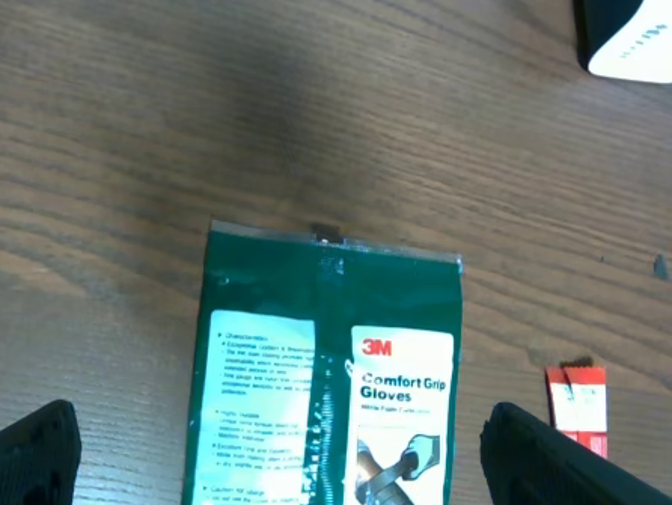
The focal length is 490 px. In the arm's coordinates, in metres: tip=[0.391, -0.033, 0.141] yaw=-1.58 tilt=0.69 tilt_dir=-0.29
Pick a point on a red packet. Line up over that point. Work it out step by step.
Red packet: at (577, 383)
Spot straight below the gripper: (207, 388)
Offset right in the picture ~ 0.206 m
Offset up in the picture ~ 0.002 m
Picture right, in the arm's axes = (cos(yaw), sin(yaw)) = (cos(-1.58), sin(-1.58)) = (-0.009, -1.000)
Picture up, in the arm's axes = (-sin(yaw), cos(yaw)) = (1.000, -0.009)
Move = offset right * picture right + offset up * picture up = 0.206 * (-0.009, -1.000) + 0.002 * (1.000, -0.009) = (0.000, -0.206) m
New position = tip + move = (0.391, -0.033) + (0.000, -0.206) = (0.391, -0.239) m
Distance to move = sqrt(0.000**2 + (-0.206)**2) = 0.206 m
Lined up before moving (within 0.02 m)? 0.206 >= 0.02, so no
